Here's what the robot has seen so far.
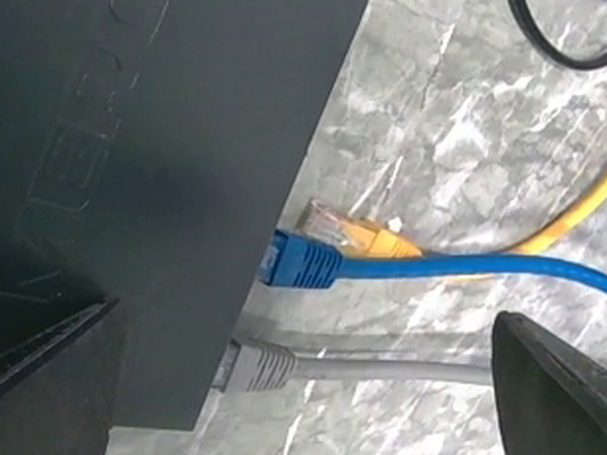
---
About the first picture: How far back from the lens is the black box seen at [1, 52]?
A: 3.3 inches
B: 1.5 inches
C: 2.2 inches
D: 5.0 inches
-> D
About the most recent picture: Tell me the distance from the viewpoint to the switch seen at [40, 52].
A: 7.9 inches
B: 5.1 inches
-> B
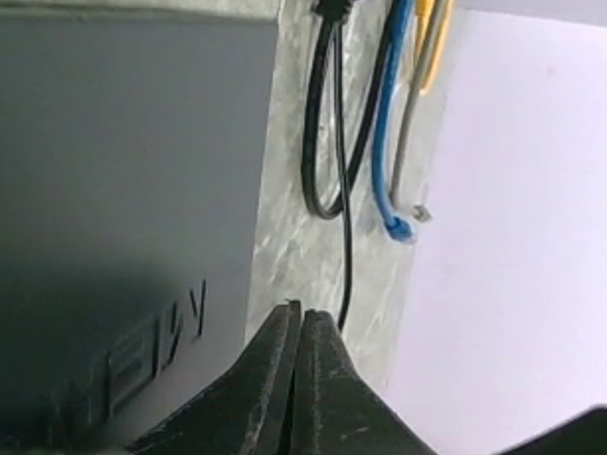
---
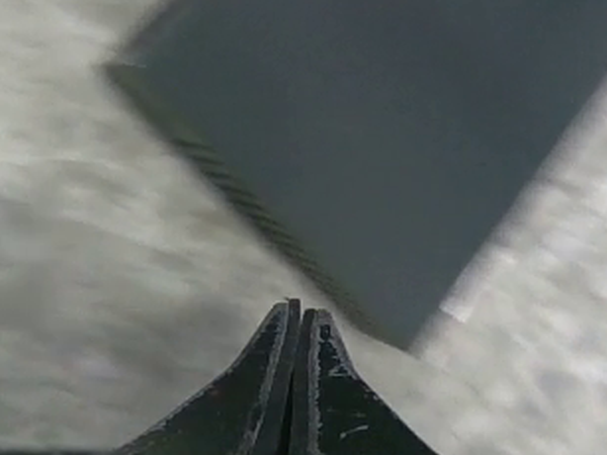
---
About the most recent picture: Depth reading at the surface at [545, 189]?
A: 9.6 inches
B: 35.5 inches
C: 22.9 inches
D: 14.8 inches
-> A
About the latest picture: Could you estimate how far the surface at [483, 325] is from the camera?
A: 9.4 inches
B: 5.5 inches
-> A
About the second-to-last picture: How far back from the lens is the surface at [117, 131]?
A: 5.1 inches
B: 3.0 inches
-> A
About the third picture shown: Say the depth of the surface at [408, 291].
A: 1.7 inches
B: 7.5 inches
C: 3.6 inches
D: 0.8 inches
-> B
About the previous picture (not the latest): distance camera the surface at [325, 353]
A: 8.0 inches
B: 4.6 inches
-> B
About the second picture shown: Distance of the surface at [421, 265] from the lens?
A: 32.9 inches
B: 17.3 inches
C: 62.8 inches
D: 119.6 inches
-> A
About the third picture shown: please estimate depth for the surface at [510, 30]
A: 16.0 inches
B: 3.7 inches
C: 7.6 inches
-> C
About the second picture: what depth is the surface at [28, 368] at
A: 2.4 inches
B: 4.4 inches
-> B
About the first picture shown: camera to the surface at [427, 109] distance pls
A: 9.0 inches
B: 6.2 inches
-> A
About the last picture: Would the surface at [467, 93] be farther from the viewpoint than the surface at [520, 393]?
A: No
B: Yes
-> A
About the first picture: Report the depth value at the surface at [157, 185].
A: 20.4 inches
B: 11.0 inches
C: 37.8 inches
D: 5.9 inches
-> D
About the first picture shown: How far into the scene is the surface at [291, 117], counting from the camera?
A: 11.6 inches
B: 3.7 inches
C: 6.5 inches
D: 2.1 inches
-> C
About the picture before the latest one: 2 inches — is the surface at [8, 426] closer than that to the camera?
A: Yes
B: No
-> B
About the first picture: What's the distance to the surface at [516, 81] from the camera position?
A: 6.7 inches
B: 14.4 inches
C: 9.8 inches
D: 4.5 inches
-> C
